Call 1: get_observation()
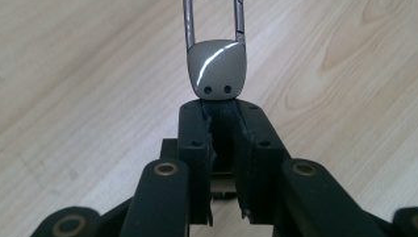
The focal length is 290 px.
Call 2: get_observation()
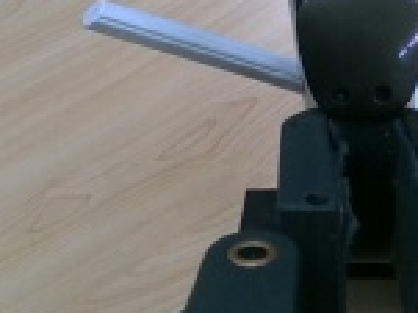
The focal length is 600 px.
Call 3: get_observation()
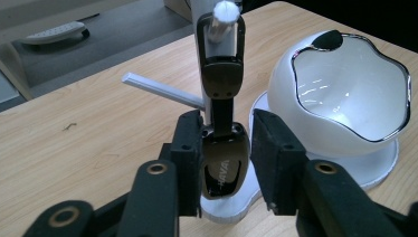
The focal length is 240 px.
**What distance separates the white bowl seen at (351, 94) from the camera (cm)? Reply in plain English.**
It's 29.1 centimetres away.

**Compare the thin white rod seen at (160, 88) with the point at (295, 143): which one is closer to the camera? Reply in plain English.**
The point at (295, 143) is in front.

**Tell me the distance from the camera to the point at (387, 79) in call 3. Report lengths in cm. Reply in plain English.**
Somewhere near 25.7 centimetres.

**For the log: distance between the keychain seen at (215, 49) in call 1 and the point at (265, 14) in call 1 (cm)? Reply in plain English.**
Around 13.5 centimetres.

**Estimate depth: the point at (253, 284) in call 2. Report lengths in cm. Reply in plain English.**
Close to 6.9 centimetres.

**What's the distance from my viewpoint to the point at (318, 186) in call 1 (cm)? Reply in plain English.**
6.9 centimetres from the camera.

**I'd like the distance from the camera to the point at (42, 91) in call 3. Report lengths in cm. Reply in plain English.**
Estimated at 135.5 centimetres.

